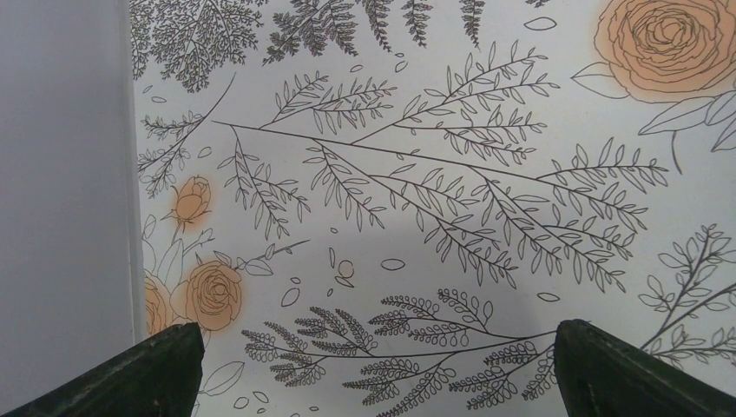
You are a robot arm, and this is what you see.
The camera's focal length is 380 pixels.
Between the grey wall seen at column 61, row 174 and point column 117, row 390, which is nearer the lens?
Point column 117, row 390.
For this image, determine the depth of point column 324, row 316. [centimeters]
12.8 cm.
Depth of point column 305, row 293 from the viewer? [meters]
0.132 m.
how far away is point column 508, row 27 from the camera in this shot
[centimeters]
12.2 cm.
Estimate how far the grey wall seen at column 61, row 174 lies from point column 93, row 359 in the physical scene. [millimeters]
90 mm.
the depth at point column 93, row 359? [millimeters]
160 mm.
